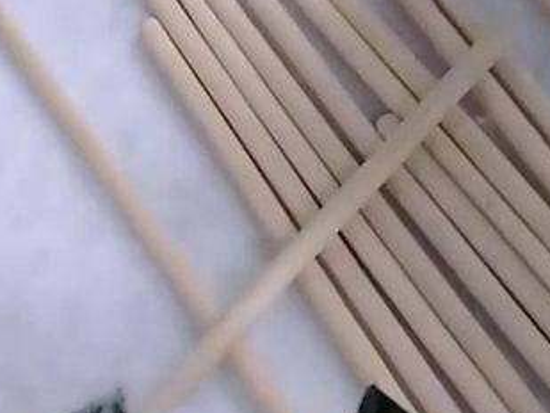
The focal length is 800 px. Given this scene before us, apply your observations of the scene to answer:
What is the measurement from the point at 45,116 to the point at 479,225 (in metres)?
0.096

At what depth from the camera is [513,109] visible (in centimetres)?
17.5

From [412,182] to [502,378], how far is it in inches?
1.69

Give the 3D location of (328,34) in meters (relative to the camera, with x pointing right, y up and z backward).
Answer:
(0.011, 0.037, -0.180)

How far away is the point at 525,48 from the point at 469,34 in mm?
12

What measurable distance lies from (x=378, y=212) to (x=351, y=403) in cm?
3.9

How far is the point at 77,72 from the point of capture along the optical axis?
7.14 inches

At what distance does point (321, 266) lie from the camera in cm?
17.1

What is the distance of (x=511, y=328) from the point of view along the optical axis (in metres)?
0.165

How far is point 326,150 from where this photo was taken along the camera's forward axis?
0.174 meters

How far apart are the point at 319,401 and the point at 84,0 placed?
104 millimetres

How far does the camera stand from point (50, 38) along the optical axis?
0.183 metres

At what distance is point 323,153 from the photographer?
0.174m

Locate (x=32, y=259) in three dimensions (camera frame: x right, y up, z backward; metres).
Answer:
(-0.053, -0.011, -0.170)

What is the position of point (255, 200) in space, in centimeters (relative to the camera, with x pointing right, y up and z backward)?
(-0.4, 0.1, -17.2)

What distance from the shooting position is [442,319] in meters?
0.167

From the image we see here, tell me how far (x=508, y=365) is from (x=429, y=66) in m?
0.064

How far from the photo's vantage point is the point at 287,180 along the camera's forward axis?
172 mm
